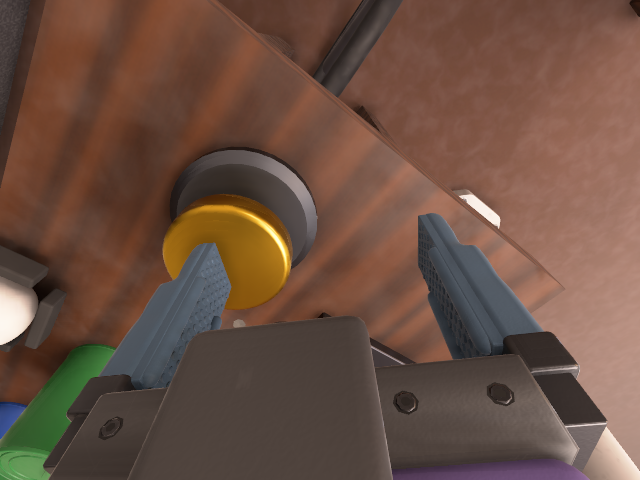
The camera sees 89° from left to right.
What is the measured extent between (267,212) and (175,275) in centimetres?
6.7

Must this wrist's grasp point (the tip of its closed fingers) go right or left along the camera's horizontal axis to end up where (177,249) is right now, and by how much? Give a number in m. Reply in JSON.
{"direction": "left", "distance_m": 0.079}

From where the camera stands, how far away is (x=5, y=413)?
13.56 inches

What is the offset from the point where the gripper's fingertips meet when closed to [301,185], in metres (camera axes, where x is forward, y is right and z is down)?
(0.058, -0.012, -0.043)

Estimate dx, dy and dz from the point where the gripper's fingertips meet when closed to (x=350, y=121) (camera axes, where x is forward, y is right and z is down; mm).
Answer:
(46, 20, -81)

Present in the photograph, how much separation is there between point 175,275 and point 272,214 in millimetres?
68

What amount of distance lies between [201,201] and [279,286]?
2.60 inches

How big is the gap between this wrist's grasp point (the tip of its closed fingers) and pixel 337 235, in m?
0.090

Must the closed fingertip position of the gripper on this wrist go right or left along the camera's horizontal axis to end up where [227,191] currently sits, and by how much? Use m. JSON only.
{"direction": "left", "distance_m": 0.060}

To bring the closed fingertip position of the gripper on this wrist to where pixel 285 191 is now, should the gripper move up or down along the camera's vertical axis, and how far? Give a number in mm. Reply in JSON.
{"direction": "up", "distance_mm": 38}

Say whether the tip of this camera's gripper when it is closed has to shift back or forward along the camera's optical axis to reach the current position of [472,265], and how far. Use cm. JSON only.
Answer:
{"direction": "back", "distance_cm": 4.9}

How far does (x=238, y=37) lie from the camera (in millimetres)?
181

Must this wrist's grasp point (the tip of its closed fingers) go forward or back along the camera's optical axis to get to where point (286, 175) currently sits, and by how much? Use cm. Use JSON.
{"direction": "forward", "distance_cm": 5.2}

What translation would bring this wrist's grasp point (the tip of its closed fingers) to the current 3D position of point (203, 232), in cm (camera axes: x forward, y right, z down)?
(1.8, -6.2, -1.1)

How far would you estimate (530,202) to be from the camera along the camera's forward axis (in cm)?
112.6

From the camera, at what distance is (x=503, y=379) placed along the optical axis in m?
0.064

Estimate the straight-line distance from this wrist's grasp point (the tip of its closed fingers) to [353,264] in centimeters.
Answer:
10.6

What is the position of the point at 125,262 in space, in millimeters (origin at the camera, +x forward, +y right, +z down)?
(259, -155, 18)

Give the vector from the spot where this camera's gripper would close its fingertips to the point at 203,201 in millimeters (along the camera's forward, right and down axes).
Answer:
(18, -63, -27)

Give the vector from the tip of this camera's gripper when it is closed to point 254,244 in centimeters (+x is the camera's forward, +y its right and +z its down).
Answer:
(2.2, -3.6, -0.4)
